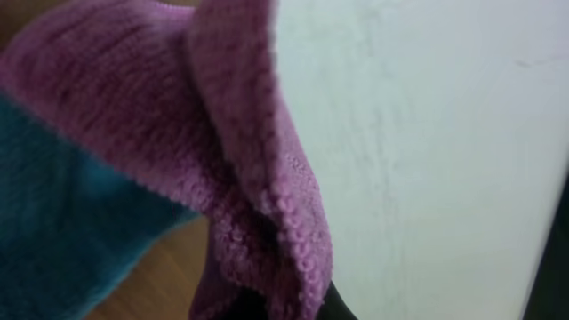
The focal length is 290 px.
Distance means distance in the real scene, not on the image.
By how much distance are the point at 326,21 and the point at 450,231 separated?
373 millimetres

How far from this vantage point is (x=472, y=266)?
0.497 m

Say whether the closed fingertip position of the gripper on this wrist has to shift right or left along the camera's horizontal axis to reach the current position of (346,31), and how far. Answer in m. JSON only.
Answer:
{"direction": "right", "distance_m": 0.066}

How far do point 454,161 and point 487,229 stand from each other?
14.9 centimetres

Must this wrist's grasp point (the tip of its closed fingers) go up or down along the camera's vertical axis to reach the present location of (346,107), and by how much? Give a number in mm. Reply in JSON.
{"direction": "up", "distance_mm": 102}

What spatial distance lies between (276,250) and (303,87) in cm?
30.6

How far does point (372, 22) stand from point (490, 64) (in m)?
0.134

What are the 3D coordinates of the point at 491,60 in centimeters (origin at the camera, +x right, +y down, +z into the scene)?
(21.8, -10.6, 30.4)

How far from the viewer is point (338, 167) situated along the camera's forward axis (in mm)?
423

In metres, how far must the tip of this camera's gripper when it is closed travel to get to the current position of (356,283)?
0.550

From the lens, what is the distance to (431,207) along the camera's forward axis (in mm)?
436

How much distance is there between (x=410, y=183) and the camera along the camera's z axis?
41.7 centimetres

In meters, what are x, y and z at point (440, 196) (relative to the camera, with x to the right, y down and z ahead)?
(0.225, 0.052, 0.421)

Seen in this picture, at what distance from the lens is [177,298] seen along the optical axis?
230mm

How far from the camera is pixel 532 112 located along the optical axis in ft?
1.072

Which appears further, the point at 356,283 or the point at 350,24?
the point at 356,283

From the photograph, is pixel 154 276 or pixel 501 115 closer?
pixel 154 276

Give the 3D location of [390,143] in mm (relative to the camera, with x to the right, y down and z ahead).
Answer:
(139, -23, 385)

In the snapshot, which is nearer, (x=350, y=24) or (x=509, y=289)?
(x=350, y=24)

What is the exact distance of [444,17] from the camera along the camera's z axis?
0.290 meters

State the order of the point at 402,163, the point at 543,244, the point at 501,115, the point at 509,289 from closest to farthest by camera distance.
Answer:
the point at 501,115 → the point at 402,163 → the point at 543,244 → the point at 509,289

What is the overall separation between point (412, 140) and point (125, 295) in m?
0.350

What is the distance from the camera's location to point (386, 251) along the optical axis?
1.677 ft

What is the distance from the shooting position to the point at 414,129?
1.206 ft

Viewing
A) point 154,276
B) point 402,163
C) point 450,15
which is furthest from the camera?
point 402,163

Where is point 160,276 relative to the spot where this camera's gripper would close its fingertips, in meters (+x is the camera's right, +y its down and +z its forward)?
(-0.094, 0.053, 0.120)

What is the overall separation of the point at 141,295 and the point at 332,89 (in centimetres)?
28.7
